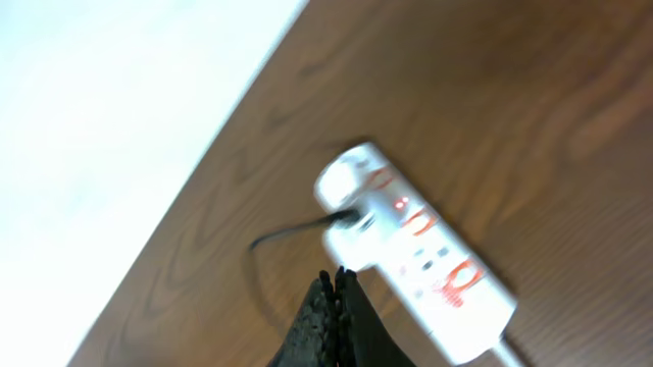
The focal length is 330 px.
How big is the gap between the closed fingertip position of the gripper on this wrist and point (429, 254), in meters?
0.203

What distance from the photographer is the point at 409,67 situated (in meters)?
0.330

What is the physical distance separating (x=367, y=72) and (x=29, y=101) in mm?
364

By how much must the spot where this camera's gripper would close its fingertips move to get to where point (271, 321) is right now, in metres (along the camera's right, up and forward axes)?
(-0.064, -0.138, 0.313)

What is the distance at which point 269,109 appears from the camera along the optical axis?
0.446m

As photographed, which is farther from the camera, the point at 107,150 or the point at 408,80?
the point at 107,150

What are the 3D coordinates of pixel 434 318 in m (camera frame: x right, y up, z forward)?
(0.091, -0.112, 0.270)

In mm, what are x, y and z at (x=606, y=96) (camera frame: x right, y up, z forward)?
(204, 62, 236)

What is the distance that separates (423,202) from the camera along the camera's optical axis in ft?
1.008

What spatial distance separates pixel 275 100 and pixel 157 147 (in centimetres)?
19.1

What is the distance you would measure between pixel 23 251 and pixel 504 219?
0.638m

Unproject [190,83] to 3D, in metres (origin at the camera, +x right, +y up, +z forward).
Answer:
(-0.175, 0.130, 0.432)

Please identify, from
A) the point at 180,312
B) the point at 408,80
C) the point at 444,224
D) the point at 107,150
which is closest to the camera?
the point at 444,224

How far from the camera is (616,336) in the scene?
222 mm

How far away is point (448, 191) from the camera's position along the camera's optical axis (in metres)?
0.296

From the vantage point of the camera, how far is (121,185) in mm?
494

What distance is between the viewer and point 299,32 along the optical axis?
426mm

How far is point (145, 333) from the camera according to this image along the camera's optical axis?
587mm

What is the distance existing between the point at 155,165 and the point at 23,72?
0.648 ft

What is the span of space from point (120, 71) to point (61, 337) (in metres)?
0.663

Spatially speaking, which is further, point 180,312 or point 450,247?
point 180,312

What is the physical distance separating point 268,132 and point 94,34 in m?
0.212

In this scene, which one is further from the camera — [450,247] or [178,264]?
[178,264]

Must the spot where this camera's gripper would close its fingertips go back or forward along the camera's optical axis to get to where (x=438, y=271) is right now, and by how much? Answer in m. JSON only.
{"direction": "forward", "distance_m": 0.174}

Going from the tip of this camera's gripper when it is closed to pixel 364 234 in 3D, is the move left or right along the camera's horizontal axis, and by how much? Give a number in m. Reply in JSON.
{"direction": "right", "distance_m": 0.034}

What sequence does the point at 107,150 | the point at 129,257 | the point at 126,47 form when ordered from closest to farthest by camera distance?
the point at 126,47
the point at 107,150
the point at 129,257

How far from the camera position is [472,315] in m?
0.251
